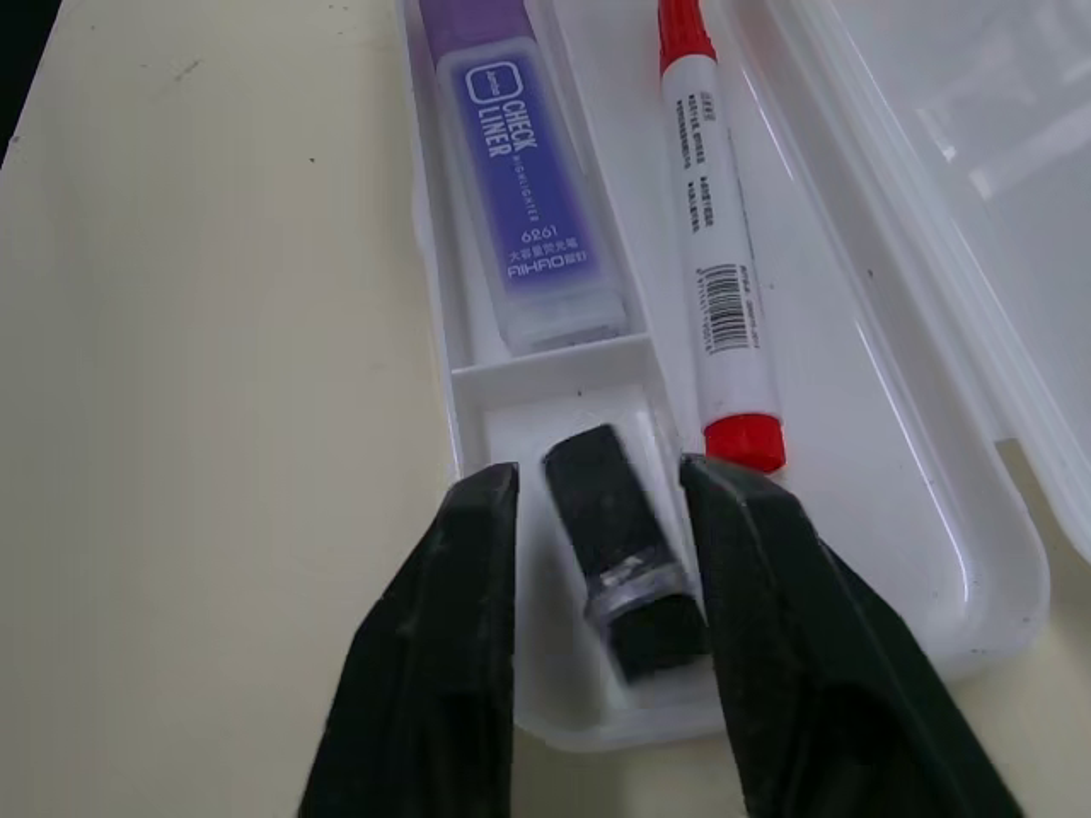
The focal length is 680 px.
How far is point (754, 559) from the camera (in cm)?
7.2
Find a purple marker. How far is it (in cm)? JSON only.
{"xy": [551, 271], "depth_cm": 12.7}
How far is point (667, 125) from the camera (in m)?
0.150
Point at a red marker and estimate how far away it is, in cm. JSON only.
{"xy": [737, 384], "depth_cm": 12.0}
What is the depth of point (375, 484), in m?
0.130
